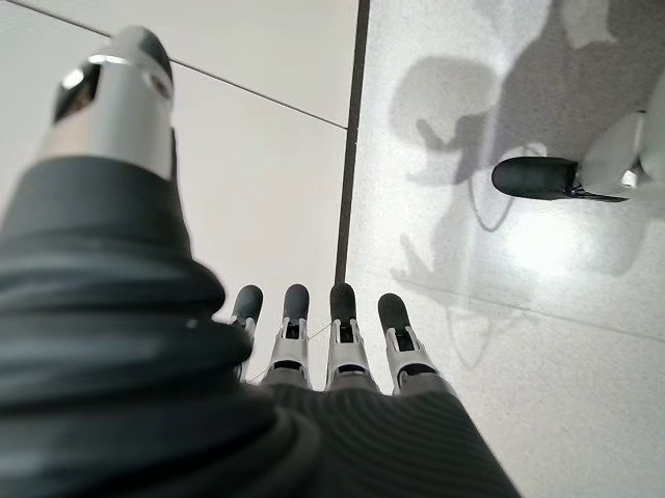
depth of point (x=362, y=64)
No need to be exact. -> Roughly 640 millimeters
Looking at this photo, would you say point (x=256, y=20) is nearer to the camera than point (x=402, y=86)? -> Yes
What's the z-distance of point (x=592, y=391) from the camera? No need to be exact. -> Roughly 537 millimeters
What's the range from the camera to point (x=660, y=384)? No need to be exact. -> Roughly 495 millimeters
